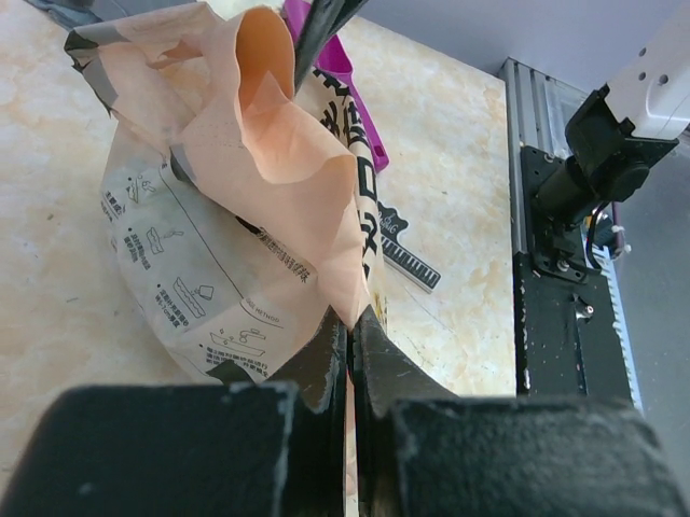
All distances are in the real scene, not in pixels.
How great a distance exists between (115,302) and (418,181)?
0.317 m

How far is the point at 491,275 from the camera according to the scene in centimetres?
43.0

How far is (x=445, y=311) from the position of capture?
1.275 feet

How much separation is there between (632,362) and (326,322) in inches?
16.97

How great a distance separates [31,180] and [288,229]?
11.53 inches

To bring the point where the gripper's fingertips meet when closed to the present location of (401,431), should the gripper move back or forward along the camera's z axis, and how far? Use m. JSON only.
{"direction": "back", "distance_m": 0.116}

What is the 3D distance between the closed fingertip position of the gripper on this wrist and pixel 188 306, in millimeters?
98

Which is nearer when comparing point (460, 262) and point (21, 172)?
point (21, 172)

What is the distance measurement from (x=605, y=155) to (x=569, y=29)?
0.356 metres

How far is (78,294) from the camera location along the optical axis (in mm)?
295

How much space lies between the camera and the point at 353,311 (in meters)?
0.123

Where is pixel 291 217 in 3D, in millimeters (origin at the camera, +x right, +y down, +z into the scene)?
(-20, -15, 146)

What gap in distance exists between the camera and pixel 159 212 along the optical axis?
22.6 centimetres

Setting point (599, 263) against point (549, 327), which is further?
point (599, 263)

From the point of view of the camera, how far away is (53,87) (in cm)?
37.6

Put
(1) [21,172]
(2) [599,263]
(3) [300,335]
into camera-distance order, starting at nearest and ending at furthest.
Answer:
(3) [300,335] → (1) [21,172] → (2) [599,263]

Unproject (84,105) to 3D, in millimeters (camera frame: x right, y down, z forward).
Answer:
(-241, -140, 377)

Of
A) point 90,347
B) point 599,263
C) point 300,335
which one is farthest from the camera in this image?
point 599,263

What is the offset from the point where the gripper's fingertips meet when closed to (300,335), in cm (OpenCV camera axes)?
(-2.1, 1.1, 1.7)

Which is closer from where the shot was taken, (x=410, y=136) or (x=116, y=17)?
(x=116, y=17)

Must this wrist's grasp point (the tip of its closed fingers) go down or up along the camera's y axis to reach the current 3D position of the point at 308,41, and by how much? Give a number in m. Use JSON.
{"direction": "up", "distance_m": 0.087}

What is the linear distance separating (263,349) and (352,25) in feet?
1.795

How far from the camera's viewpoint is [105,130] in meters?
0.370

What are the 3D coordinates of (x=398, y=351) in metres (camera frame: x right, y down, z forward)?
(0.011, 0.022, 0.099)

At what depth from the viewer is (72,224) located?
319 mm

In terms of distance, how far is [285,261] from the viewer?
0.559 ft

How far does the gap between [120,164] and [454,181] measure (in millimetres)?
353
